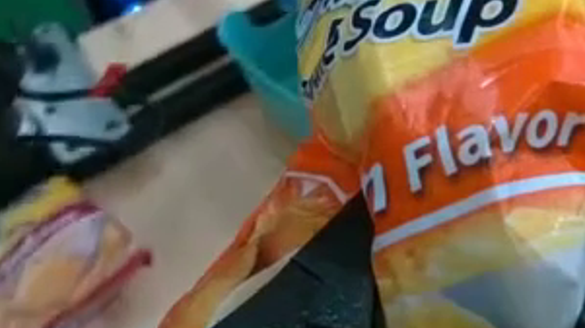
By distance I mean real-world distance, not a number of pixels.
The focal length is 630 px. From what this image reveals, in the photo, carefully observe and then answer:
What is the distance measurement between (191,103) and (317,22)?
399 mm

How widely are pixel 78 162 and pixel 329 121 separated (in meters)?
0.391

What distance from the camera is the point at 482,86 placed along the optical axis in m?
0.074

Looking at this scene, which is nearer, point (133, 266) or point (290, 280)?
point (290, 280)

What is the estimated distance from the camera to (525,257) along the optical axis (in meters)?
0.066

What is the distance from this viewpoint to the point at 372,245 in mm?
80

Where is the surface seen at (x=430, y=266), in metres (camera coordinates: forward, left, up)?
(0.071, -0.016, -0.012)

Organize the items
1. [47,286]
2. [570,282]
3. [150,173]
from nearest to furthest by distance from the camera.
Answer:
1. [570,282]
2. [47,286]
3. [150,173]

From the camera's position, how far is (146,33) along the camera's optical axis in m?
0.559

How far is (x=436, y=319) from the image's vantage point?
7.1cm

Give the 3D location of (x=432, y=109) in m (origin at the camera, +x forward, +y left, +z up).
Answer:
(0.076, -0.017, 0.007)

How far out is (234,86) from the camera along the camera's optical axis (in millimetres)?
492

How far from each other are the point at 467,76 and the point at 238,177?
372 millimetres

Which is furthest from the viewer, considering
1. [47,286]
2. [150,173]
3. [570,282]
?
[150,173]

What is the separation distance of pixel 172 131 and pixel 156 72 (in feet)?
0.161

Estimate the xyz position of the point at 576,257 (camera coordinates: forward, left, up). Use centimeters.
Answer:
(6.6, -3.1, -1.0)

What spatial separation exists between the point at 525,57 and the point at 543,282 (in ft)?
0.086

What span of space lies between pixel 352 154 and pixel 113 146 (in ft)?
1.289

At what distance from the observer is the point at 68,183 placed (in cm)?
43.2

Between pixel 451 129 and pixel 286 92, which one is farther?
pixel 286 92

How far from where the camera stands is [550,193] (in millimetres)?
68

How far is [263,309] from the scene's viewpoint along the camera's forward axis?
2.63 inches

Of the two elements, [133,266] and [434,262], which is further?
[133,266]
